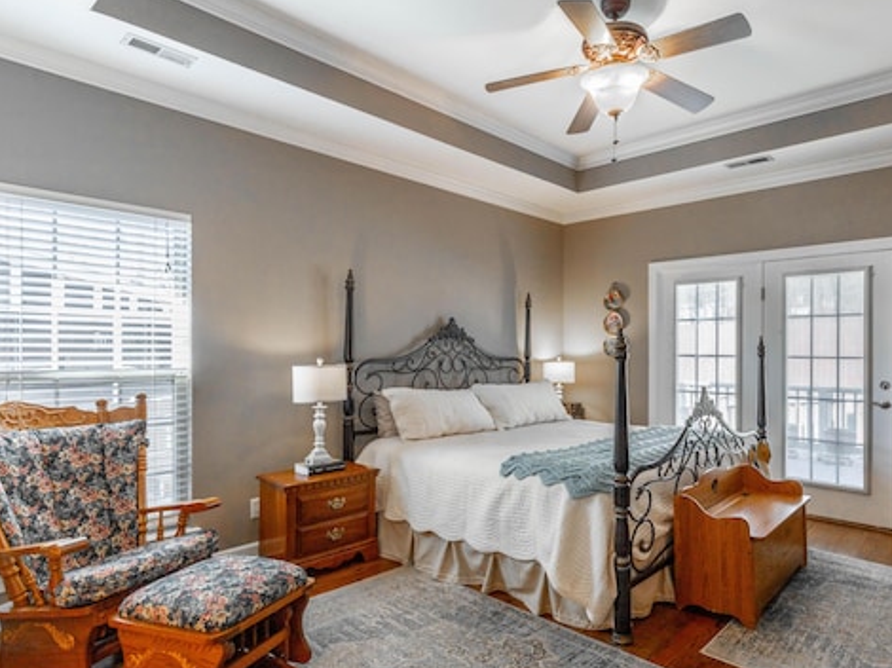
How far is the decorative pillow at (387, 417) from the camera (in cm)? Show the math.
Opposite edges: (378, 393), (388, 437)
Actual span ≈ 31.7 cm
Apparent span = √((388 − 378)² + (437 − 393)²) = 45 px
Focal length ≈ 590 px
Depth = focal length × actual span ÷ apparent span = 590 × 31.7 ÷ 45 = 415.6 cm
